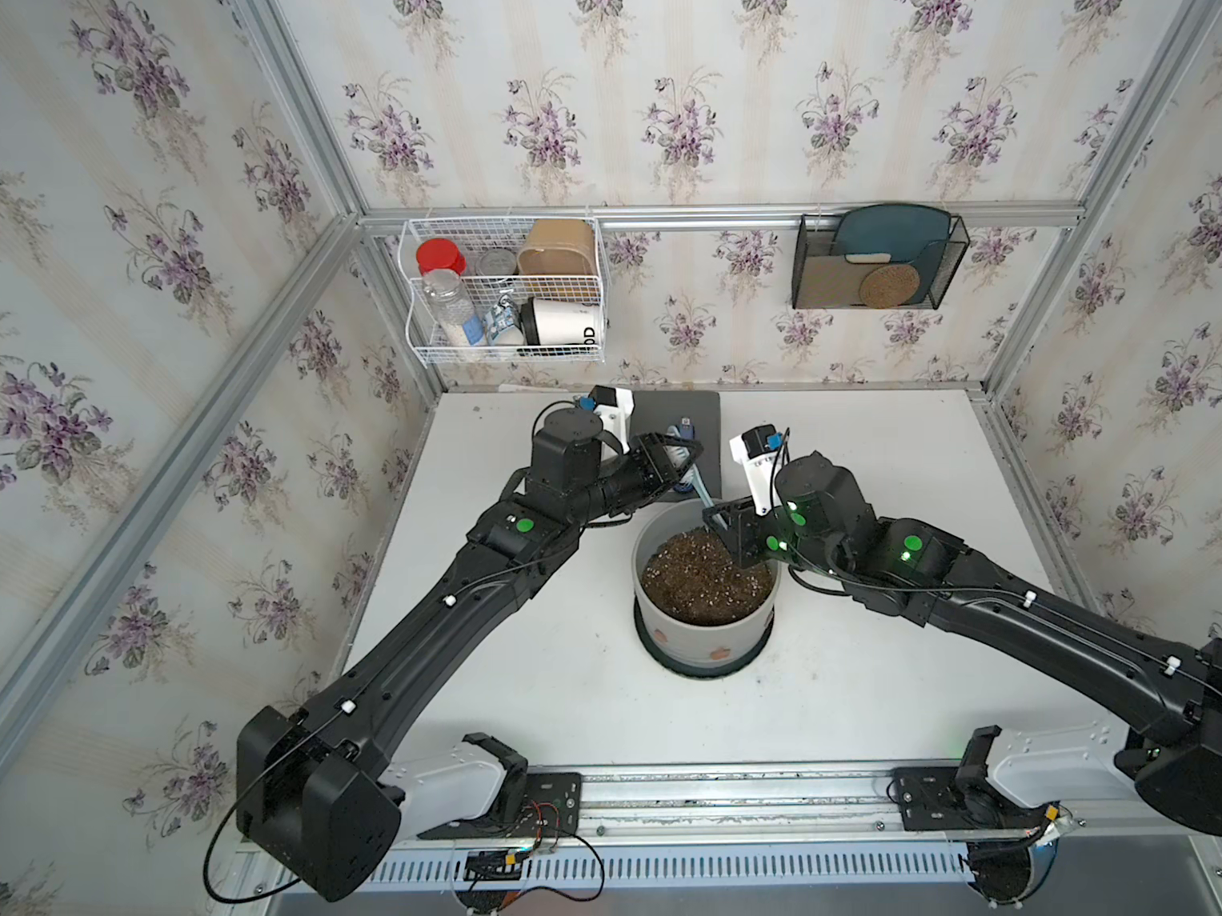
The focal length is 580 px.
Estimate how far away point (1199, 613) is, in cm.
79.1
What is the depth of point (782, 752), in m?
0.786
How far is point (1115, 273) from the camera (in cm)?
94.5
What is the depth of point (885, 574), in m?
0.495
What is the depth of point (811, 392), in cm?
123.2
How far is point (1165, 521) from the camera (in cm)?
86.2
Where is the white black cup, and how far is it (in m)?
(545, 322), 0.950 m
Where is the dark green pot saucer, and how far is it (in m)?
(699, 670), 0.834 m
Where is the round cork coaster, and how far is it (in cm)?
(883, 286), 98.7 cm
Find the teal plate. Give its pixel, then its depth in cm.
(918, 242), 95.3 cm
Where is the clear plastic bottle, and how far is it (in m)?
(450, 309), 0.925 m
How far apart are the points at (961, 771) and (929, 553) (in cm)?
35.0
